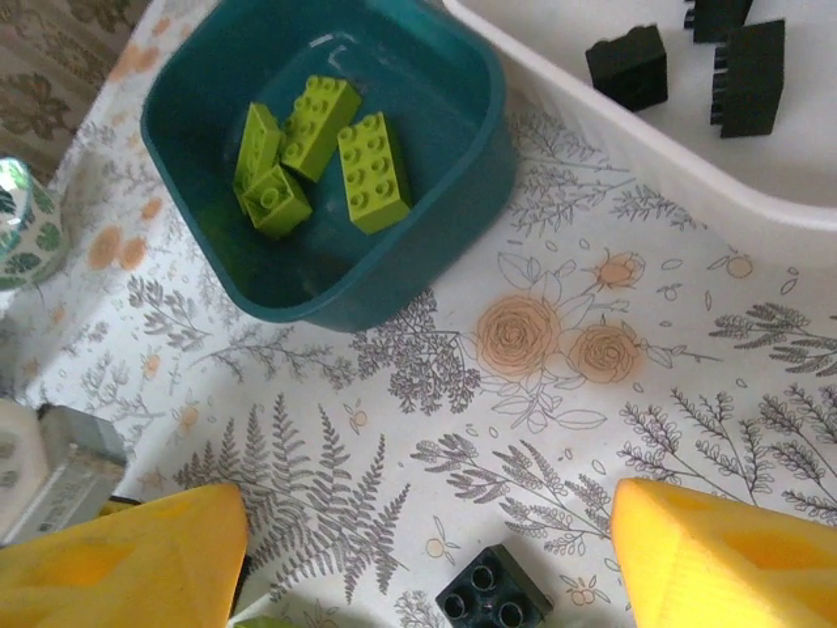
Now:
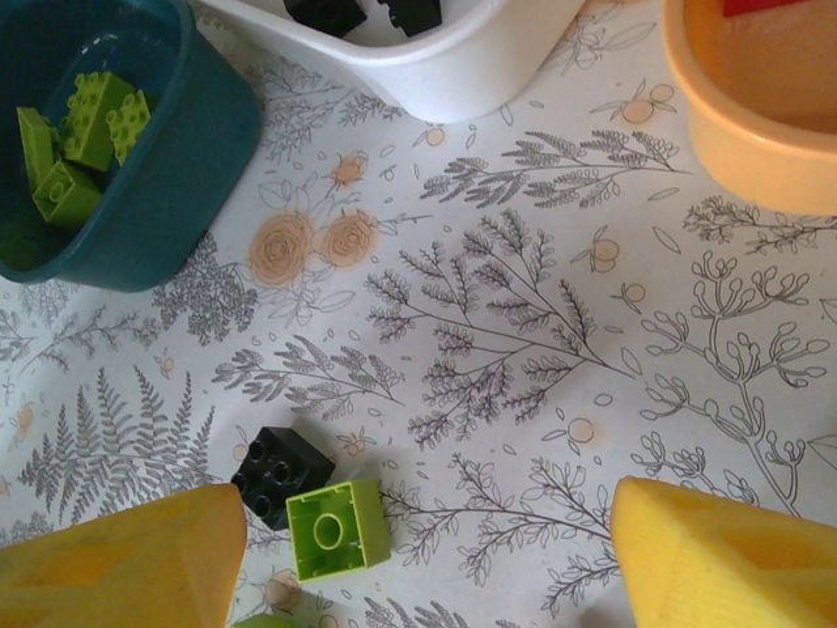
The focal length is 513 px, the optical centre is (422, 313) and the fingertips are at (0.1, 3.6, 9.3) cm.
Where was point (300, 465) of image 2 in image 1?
[529, 609]
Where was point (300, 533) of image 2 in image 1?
out of view
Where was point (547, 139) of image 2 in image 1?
out of view
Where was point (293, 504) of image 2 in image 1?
out of view
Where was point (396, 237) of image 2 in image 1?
[670, 371]
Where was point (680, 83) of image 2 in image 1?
out of view
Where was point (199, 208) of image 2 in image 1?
[432, 269]
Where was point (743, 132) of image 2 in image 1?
out of view
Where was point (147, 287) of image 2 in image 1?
[354, 331]
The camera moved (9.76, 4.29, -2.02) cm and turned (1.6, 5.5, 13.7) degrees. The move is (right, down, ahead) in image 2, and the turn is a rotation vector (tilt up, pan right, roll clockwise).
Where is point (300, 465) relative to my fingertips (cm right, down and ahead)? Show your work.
Match in image 1: (529, 609)
Lens distortion: small
With the camera's turn undone = (529, 609) rotated by (-1.6, -5.5, -13.7) degrees = (548, 594)
Shift in x = 548 - 300 = 248 px
Pixels from centre = 548 - 422 = 126 px
Depth = (focal length * move right - pixels from centre * move ahead) / shift = (513 * 9.76 - 126 * (-2.02)) / 248 = (5006.88 - (-254.52)) / 248 = 5261.4 / 248 = 21.2 cm
Right of the camera = (x - centre x) * depth / focal length = (300 - 422) * 21.2 / 513 = -5.0 cm
Down from the camera = (y - centre y) * depth / focal length = (465 - 313) * 21.2 / 513 = 6.3 cm
Offset = (right, down, depth) - fingertips = (-5.0, 6.3, 21.2) - (0.1, 3.6, 9.3) = (-5.1, 2.7, 11.9) cm
Is that point where the fingertips would close? no
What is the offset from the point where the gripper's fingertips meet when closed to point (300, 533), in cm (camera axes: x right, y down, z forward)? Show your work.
Match in image 1: out of view, so can't triangulate
Estimated depth: about 19.8 cm
Right of the camera = (x - centre x) * depth / focal length = (300 - 422) * 19.8 / 513 = -4.7 cm
Down from the camera = (y - centre y) * depth / focal length = (533 - 313) * 19.8 / 513 = 8.5 cm
Offset = (right, down, depth) - fingertips = (-4.7, 8.5, 19.8) - (0.1, 3.6, 9.3) = (-4.8, 4.9, 10.5) cm
Is that point where the fingertips would close? no
